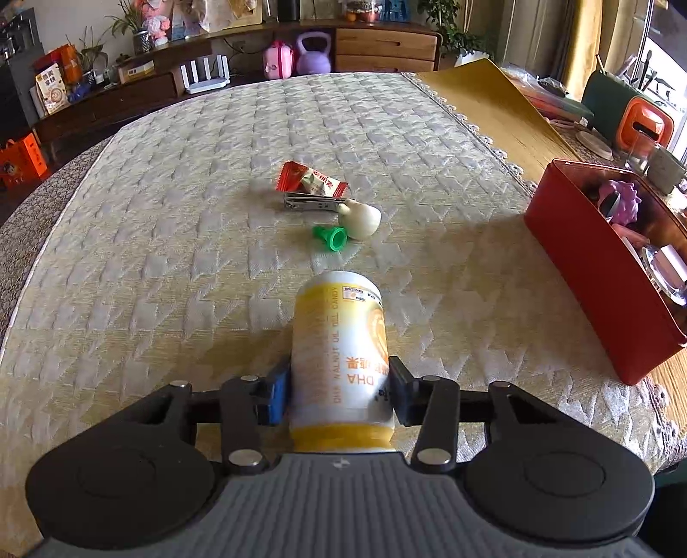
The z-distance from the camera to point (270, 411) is 9.7 cm.
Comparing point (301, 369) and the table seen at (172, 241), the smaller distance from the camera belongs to point (301, 369).
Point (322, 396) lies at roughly 11.4 cm from the camera.
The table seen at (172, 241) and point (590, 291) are 32.7 cm apart.
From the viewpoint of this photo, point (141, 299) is 19.8 cm away.
